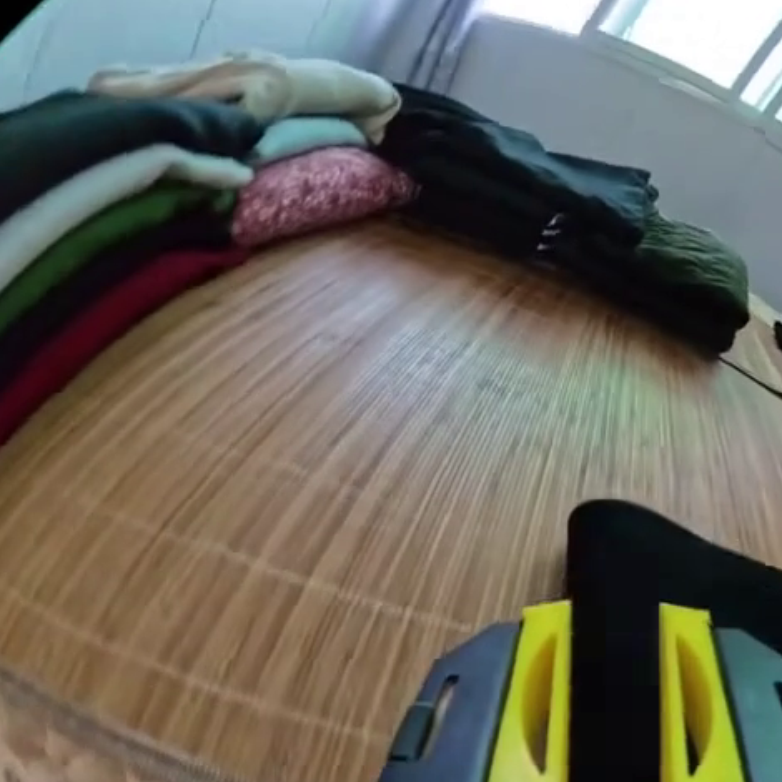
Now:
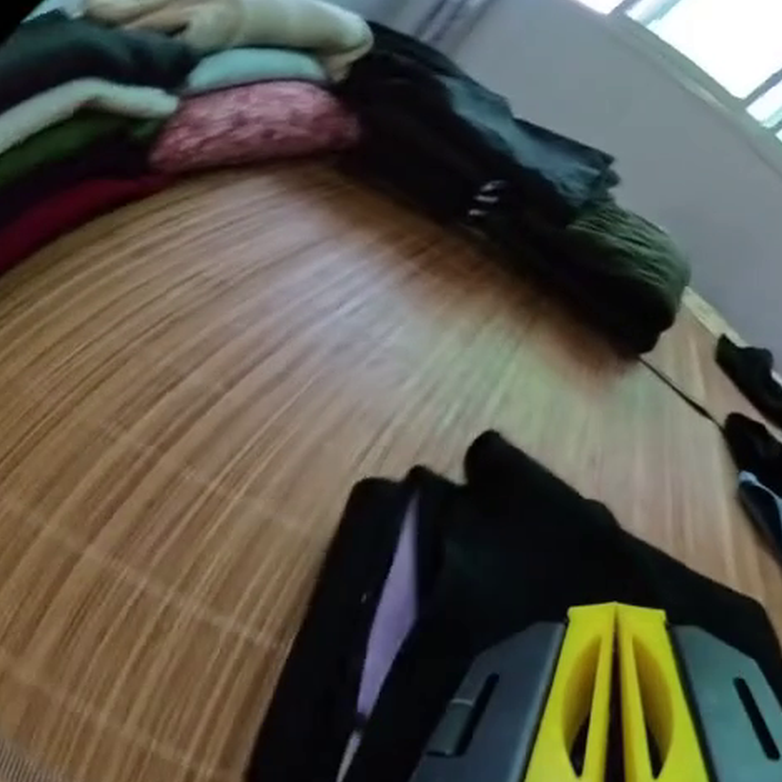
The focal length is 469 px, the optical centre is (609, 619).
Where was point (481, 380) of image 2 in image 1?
[607, 399]
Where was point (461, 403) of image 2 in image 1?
[600, 421]
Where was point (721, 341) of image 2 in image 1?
[776, 328]
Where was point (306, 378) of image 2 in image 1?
[466, 414]
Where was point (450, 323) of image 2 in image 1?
[561, 352]
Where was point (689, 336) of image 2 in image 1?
[751, 329]
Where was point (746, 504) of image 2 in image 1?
out of view
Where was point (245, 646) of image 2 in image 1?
hidden
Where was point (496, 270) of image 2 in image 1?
[577, 297]
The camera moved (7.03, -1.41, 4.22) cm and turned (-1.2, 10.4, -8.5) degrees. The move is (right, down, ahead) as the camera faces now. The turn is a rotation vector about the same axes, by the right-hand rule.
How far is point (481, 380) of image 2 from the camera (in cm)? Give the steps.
Match in image 1: (607, 399)
Lens distortion: too large to triangulate
Estimated depth ≈ 39.4 cm
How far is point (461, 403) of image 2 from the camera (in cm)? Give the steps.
Match in image 1: (600, 421)
Lens distortion: too large to triangulate
Estimated depth ≈ 36.3 cm
